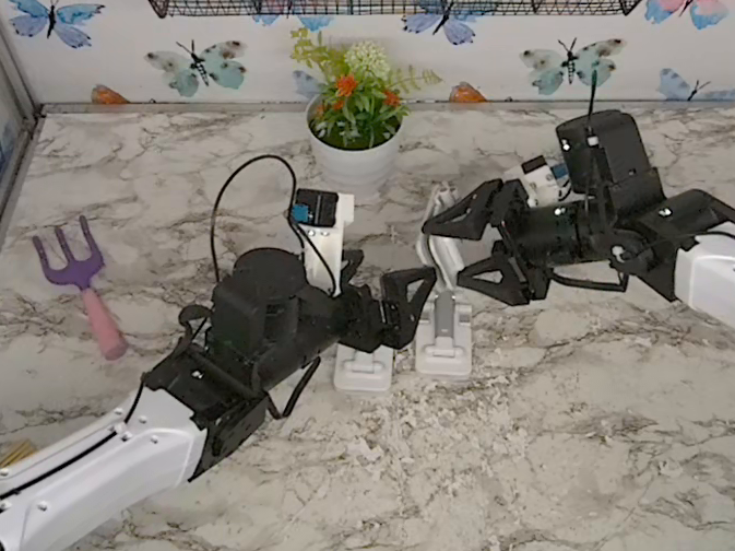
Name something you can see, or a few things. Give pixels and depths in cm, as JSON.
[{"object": "green artificial plant", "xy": [364, 106], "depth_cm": 98.3}]
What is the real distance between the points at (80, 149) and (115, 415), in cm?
70.4
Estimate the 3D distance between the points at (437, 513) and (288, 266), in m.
0.379
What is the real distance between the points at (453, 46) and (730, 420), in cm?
61.2
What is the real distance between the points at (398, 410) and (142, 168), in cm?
50.9
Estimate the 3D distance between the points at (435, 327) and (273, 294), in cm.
39.7
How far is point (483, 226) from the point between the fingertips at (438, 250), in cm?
8.3
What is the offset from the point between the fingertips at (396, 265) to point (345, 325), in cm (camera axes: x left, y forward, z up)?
4.7, -8.6, -4.5
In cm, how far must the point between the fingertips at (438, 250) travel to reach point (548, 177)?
13.1
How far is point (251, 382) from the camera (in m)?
0.638
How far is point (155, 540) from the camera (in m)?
0.847
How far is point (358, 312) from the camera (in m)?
0.715
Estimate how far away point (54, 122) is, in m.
1.227
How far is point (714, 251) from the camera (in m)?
0.585
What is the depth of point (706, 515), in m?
0.865
